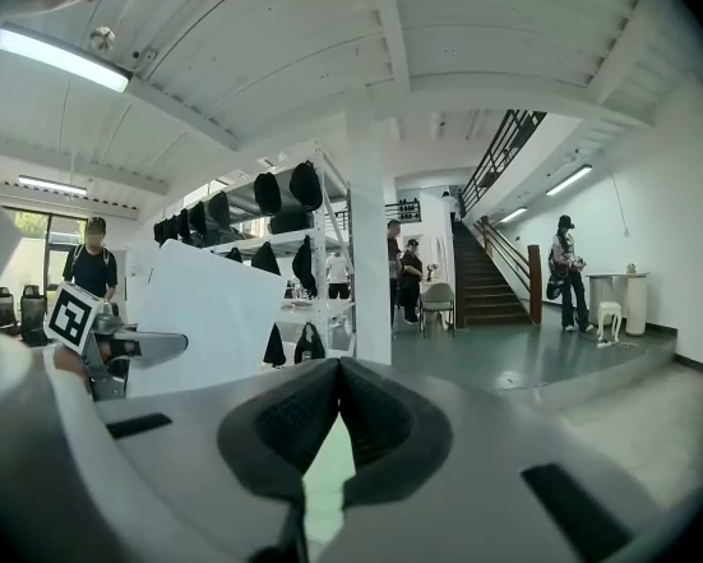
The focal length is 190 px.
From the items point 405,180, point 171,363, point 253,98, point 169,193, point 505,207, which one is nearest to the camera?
point 171,363

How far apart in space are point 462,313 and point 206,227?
3.33 meters

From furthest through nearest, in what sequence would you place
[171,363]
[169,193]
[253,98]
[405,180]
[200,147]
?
[405,180] → [169,193] → [200,147] → [253,98] → [171,363]

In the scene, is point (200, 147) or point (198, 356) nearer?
point (198, 356)

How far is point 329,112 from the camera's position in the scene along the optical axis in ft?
4.34

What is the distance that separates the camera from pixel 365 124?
124.5 centimetres

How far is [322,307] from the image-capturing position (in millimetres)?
899

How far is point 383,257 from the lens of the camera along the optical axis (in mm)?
1273

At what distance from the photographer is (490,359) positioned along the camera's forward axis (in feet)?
5.57

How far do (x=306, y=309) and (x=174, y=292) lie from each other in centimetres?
80.3

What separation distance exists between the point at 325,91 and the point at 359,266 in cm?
159.7

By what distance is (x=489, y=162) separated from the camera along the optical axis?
10.992 feet

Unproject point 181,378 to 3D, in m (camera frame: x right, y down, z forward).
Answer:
(-0.246, 0.149, 0.211)

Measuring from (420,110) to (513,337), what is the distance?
9.070ft

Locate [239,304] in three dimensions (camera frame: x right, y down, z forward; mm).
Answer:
(-171, 37, 268)

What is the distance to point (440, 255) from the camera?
10.443 ft

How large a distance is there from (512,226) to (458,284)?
116.40 inches

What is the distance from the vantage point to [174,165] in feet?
5.90

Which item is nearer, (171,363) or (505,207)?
(171,363)

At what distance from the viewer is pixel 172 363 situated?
20.5 centimetres

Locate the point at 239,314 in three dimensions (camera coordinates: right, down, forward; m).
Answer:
(-0.172, 0.054, 0.268)

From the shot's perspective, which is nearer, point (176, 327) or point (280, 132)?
point (176, 327)

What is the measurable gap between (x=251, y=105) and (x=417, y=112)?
1.52 meters
